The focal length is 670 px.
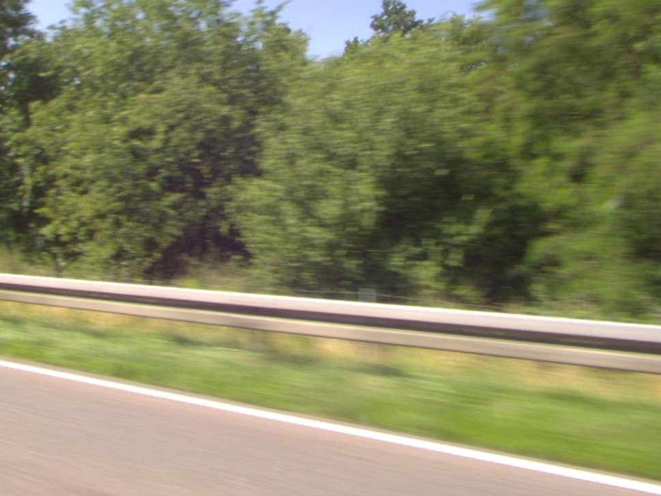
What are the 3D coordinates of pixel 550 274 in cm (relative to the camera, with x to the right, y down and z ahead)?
(513, 57, 1674)

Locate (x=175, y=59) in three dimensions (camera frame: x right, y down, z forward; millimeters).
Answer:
(-4817, -5655, 20142)

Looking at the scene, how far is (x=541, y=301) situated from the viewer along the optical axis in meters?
15.6

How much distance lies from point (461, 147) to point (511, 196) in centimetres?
270

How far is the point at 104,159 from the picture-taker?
1772 centimetres

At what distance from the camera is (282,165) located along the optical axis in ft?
53.2

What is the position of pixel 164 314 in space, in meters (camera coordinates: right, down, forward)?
(-1.64, 0.62, 6.48)

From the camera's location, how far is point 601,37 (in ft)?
47.4

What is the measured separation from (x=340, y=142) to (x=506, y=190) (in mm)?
5261

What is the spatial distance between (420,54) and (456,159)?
2.78 meters

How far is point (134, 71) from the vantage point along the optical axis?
19.7 metres

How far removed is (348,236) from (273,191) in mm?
2529

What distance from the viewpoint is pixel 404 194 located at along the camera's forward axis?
14.7 meters

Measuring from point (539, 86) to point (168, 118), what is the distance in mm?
9684

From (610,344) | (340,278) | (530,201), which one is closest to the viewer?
(610,344)

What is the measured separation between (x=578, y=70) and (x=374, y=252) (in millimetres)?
6923

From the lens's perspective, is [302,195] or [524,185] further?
[524,185]

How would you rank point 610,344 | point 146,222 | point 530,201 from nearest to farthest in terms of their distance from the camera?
point 610,344
point 530,201
point 146,222

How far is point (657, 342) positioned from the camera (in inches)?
499

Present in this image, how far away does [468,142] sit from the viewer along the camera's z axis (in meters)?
17.6

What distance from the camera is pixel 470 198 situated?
15954 mm

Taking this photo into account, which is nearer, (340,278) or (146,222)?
(340,278)

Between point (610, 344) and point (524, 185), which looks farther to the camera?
point (524, 185)
